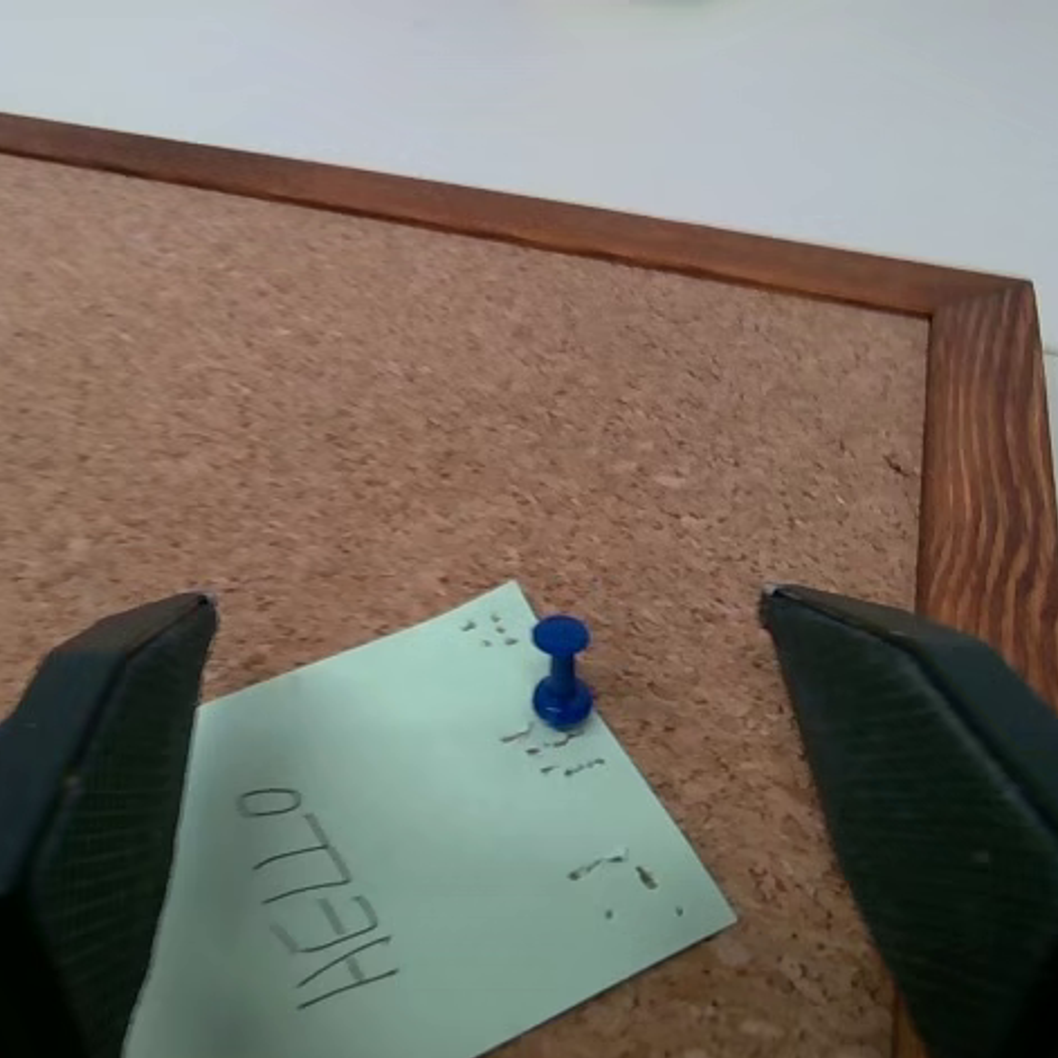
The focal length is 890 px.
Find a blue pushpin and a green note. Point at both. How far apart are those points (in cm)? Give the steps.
Blue pushpin: pixel (560, 668), depth: about 10.4 cm
Green note: pixel (414, 899), depth: about 9.5 cm
Difference in the image plane: about 2.9 cm
Depth difference = 10.4 - 9.5 = 0.9 cm
Distance = sqrt(difference in the image plane^2 + depth difference^2) = sqrt(2.9^2 + 0.9^2) = 3.0 cm
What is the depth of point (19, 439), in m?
0.149
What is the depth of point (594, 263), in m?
0.183
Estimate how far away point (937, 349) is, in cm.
15.6
